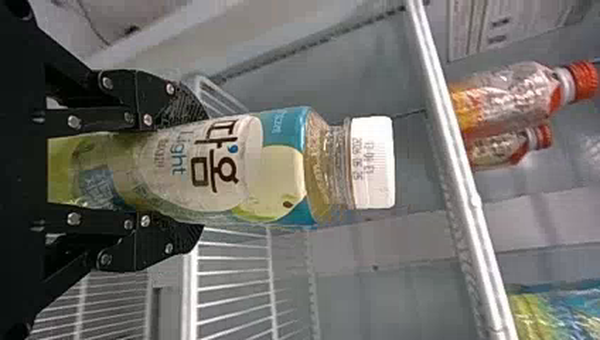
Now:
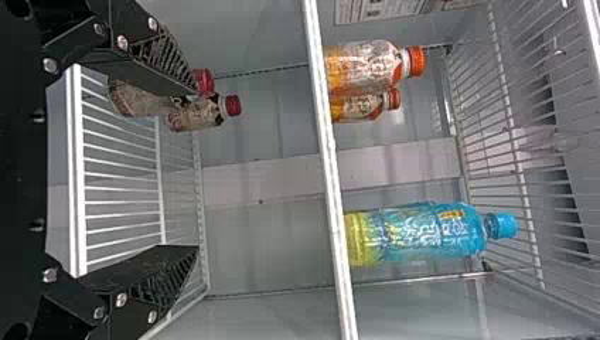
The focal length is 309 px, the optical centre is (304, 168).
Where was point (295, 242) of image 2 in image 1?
[421, 321]
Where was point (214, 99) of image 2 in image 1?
hidden
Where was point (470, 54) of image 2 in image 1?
out of view
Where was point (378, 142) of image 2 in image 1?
[522, 192]
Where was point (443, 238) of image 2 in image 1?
out of view
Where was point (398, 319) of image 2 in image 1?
out of view
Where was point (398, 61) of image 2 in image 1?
[555, 83]
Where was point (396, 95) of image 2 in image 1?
[546, 130]
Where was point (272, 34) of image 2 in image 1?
[377, 84]
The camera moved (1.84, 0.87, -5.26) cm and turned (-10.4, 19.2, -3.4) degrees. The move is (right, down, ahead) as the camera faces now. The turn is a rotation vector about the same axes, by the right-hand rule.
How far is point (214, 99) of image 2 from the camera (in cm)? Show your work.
Same point in image 1: hidden, so can't triangulate
Estimated depth ≈ 53.2 cm
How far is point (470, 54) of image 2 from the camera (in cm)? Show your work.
Same point in image 1: out of view, so can't triangulate
Estimated depth ≈ 58.3 cm
